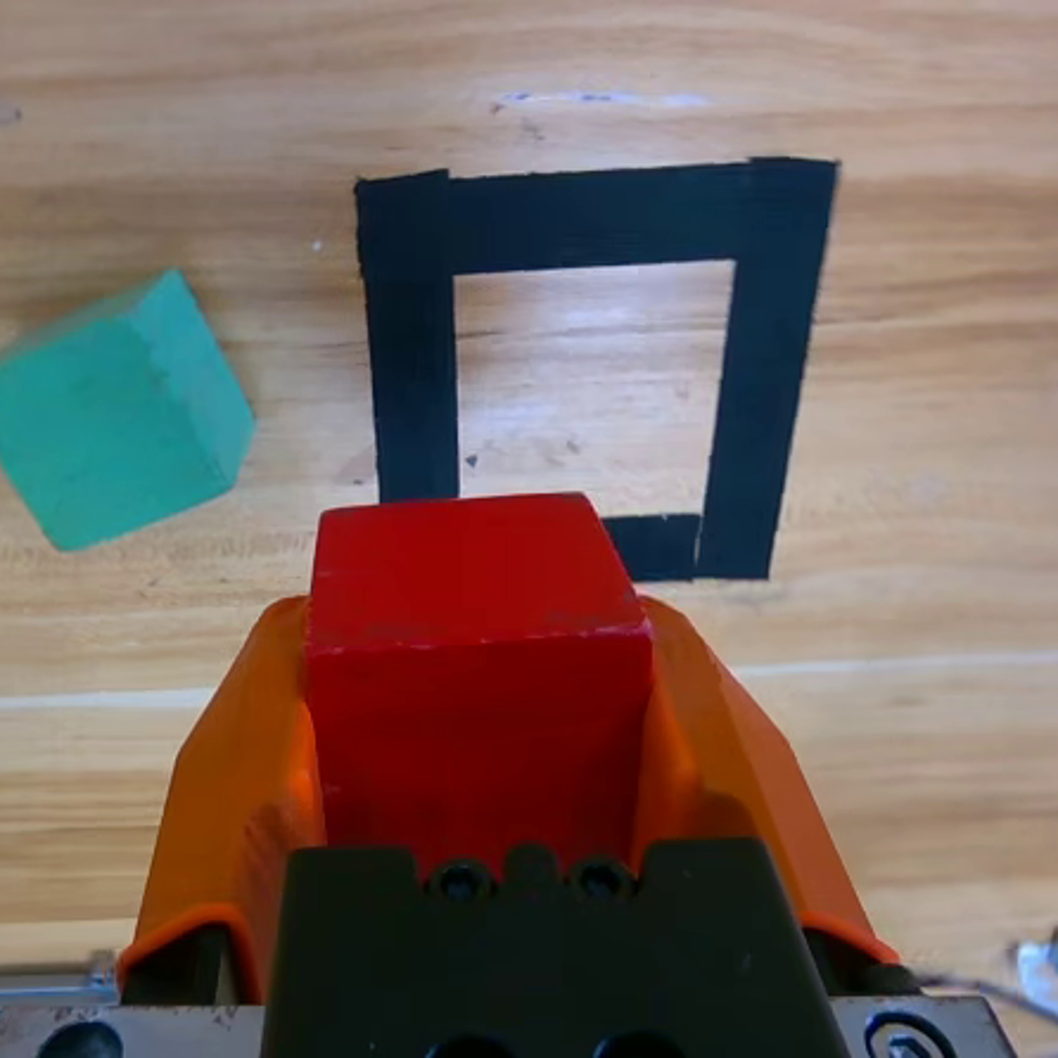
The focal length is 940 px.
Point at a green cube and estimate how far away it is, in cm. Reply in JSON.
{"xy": [112, 413], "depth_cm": 17.8}
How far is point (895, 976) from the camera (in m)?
0.082
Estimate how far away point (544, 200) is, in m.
0.198
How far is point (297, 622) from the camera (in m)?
0.128
